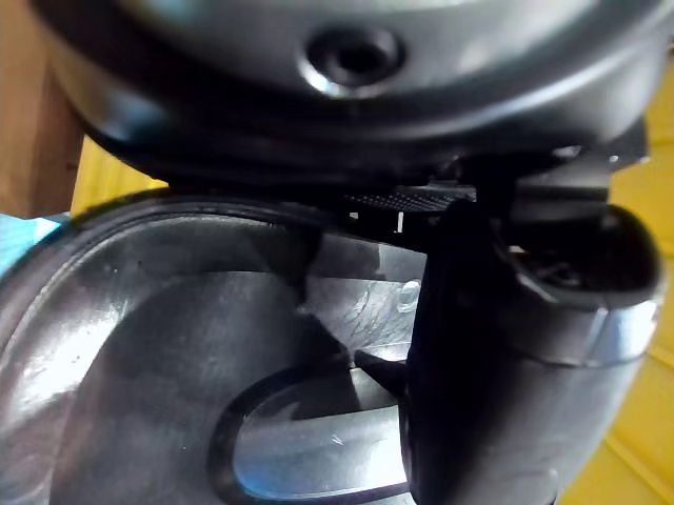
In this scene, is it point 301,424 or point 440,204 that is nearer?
point 440,204

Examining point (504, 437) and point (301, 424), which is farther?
point (301, 424)

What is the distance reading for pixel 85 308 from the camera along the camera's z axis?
2.81 inches

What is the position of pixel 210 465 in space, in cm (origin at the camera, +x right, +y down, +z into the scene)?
(-4.3, 6.1, 9.7)

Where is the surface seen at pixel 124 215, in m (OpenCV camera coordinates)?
(-0.048, -0.011, 0.067)

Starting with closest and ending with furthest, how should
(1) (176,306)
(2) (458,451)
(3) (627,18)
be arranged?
(3) (627,18)
(2) (458,451)
(1) (176,306)

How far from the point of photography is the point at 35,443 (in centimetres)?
7.2

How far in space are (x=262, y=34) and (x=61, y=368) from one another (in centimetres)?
8.4

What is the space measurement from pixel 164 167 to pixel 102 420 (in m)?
0.07

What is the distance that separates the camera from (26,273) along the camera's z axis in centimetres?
6.1

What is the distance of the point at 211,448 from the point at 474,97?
0.365ft

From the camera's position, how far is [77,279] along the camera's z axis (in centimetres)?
6.8

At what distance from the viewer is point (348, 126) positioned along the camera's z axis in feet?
0.15

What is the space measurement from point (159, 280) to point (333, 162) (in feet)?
0.18

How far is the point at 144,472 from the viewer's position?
90 mm

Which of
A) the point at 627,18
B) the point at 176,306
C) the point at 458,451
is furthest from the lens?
the point at 176,306

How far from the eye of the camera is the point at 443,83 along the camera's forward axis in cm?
4.2

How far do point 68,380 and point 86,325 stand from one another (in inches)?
0.57

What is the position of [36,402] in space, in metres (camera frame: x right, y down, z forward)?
(-0.072, 0.031, 0.070)

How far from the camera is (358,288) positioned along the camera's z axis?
9.4 cm

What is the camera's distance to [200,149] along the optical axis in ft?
0.17

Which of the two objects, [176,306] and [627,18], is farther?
[176,306]
